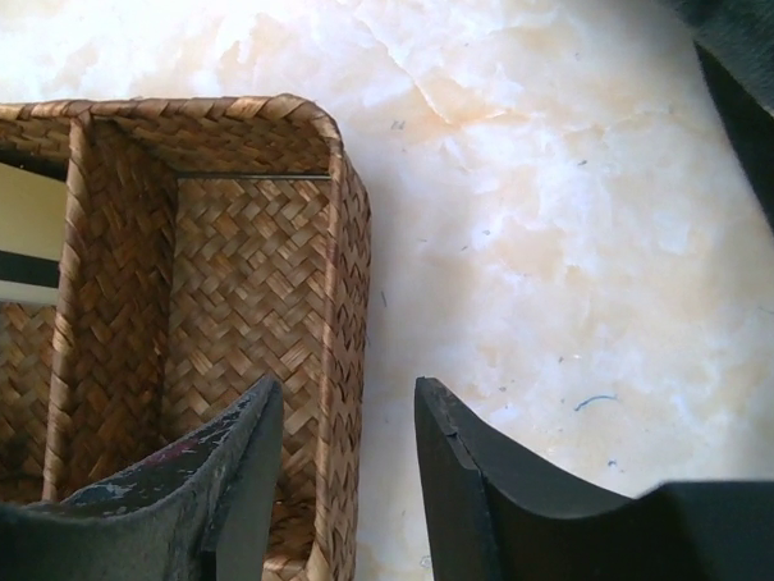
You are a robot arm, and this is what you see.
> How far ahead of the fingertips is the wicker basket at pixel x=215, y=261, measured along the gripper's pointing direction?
107 mm
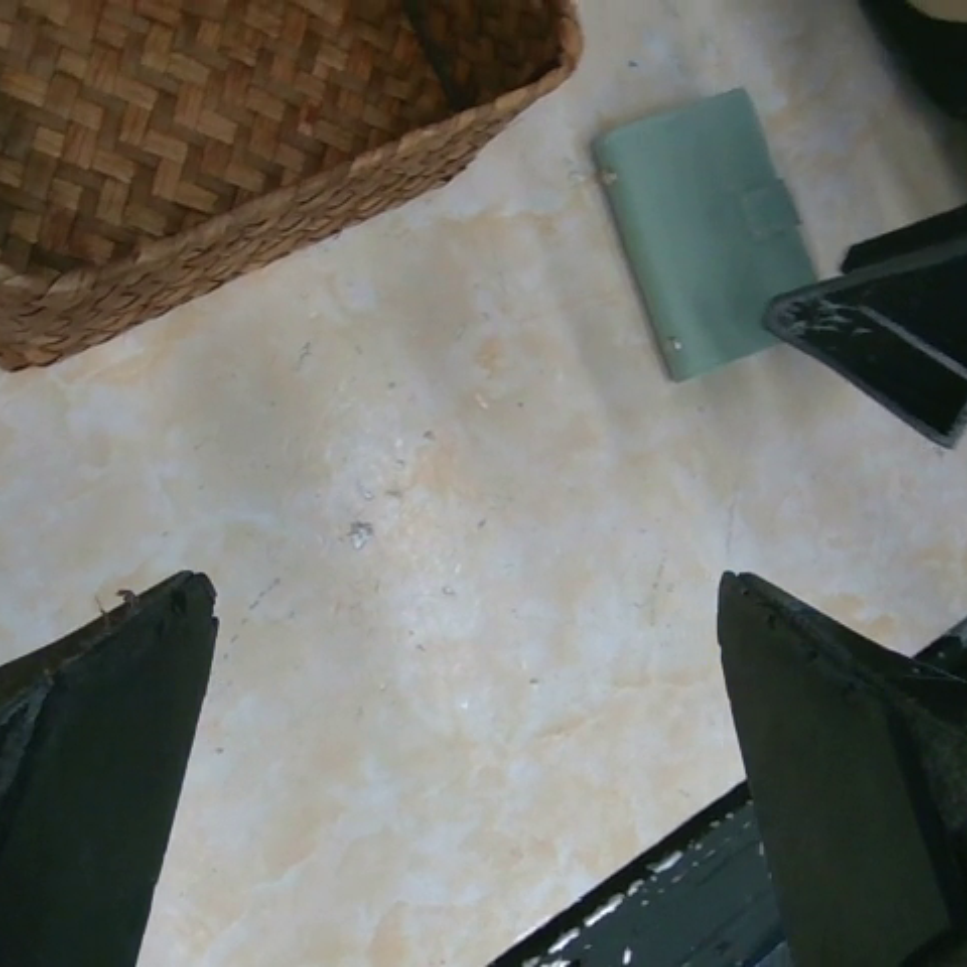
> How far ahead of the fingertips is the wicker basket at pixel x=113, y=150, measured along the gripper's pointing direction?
174 mm
